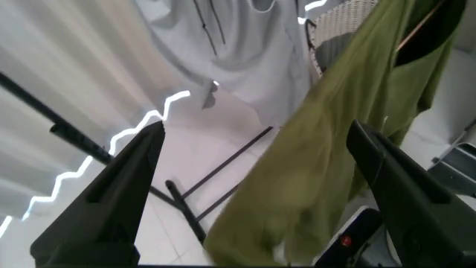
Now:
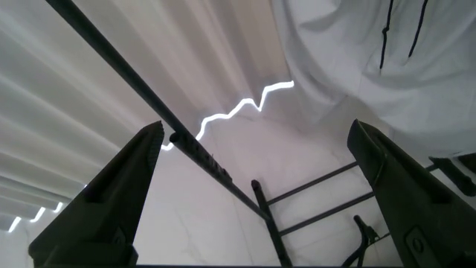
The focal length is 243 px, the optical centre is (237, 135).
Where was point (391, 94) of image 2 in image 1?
[233, 73]
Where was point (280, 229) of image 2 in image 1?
[196, 215]
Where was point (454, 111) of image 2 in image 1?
[270, 76]
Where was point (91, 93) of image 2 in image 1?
out of view
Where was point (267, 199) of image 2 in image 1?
[181, 194]
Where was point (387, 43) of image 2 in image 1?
[211, 36]
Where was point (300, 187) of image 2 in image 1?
[208, 175]
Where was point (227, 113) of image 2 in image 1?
[134, 127]
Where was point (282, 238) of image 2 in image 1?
[199, 222]
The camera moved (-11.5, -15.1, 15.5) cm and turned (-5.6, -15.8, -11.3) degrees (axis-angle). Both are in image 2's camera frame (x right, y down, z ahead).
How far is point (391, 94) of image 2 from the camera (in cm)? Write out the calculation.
Same point in image 1: (233, 73)
Lens distortion: small
With the camera's turn undone = (233, 73) rotated by (5.6, 15.8, 11.3) degrees = (318, 51)
Parallax in x = 318 - 391 = -73 px
Pixels from centre = 318 - 237 = 81 px
Depth = (focal length × move right - pixels from centre × move ahead) / parallax = (243 × (-11.5) - 81 × 15.5) / (-73) = (-2794.5 - 1255.5) / (-73) = -4050 / (-73) = 55.5 cm
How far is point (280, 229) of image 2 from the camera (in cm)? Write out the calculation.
Same point in image 1: (196, 215)
Lens distortion: small
With the camera's turn undone = (196, 215) rotated by (5.6, 15.8, 11.3) degrees = (251, 186)
Parallax in y = 186 - 229 = -43 px
Pixels from centre = 186 - 135 = 51 px
Depth = (focal length × move down - pixels from centre × move ahead) / parallax = (243 × (-15.1) - 51 × 15.5) / (-43) = (-3669.3 - 790.5) / (-43) = -4459.8 / (-43) = 103.7 cm
